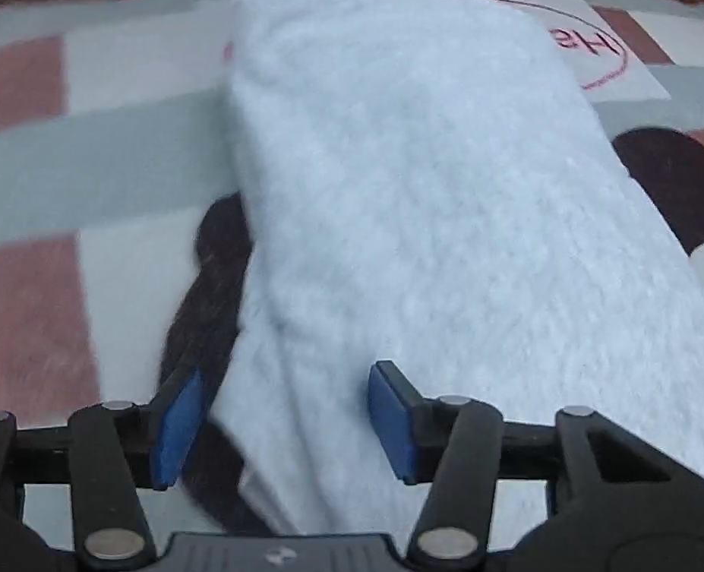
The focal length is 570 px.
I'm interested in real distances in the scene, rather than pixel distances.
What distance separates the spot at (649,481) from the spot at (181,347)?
approx 15.8 cm

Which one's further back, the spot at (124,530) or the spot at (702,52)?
The spot at (702,52) is deeper.

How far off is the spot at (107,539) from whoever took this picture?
I'd say 6.1 cm.

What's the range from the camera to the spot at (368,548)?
Estimated at 6.4 cm.

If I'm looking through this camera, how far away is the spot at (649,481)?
Somewhere near 8.0 cm.

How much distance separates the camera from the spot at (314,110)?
Depth: 21.5 cm.

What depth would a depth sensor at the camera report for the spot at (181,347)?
Around 19.4 cm.

